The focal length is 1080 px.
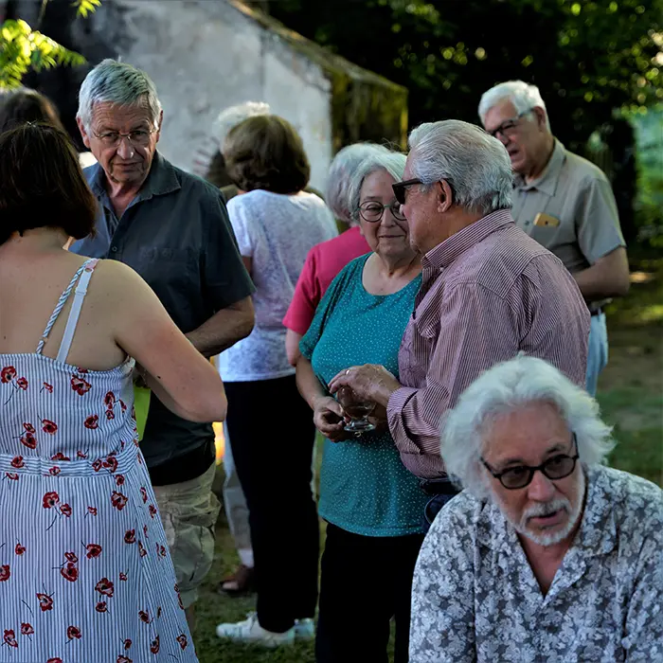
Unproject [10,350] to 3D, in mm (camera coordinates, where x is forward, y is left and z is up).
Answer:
(2500, 744, -45)

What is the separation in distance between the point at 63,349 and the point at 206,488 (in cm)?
123

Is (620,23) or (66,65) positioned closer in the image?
(66,65)

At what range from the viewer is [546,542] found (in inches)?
88.6

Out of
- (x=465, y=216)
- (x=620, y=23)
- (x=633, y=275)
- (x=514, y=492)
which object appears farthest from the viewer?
(x=633, y=275)

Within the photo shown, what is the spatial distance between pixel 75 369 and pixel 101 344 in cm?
8

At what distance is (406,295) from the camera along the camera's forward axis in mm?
3234

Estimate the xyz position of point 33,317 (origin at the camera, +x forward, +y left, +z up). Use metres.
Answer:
(2.50, 0.69, 0.03)

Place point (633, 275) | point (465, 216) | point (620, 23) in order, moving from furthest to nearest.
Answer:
point (633, 275) → point (620, 23) → point (465, 216)

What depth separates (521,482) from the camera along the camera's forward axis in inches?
87.7

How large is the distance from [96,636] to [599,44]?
10.8 m

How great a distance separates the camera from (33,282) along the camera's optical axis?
253 centimetres

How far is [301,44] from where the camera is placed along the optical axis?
8.15 metres

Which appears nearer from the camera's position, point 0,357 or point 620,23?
point 0,357

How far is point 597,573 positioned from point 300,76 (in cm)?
628

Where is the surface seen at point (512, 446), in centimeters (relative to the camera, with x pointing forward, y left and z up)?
(223, -38, -24)

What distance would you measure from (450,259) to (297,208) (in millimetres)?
1832

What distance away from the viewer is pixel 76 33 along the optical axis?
7.77 meters

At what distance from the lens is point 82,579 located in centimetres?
252

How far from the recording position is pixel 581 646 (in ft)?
7.41

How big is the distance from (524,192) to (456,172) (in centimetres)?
225

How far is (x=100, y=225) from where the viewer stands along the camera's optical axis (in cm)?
345
